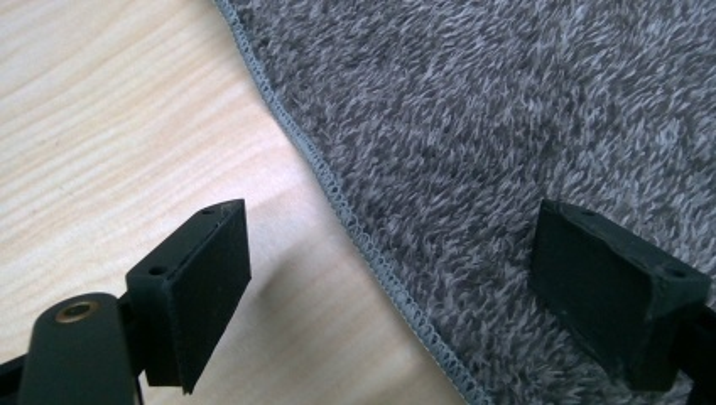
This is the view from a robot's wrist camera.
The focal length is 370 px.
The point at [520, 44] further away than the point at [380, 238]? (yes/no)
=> Yes.
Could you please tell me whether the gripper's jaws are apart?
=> Yes, there is a wide gap between the gripper's jaws.
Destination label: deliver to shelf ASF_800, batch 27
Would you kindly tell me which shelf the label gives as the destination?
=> The label gives shelf ASF_800 as the destination.
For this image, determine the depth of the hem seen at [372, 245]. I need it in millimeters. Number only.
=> 93
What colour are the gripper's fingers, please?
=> Black
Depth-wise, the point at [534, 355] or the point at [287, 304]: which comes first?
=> point at [534, 355]
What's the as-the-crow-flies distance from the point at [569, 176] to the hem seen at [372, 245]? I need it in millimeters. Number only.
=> 56
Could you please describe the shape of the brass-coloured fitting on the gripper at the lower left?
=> It is round, like a small ring.
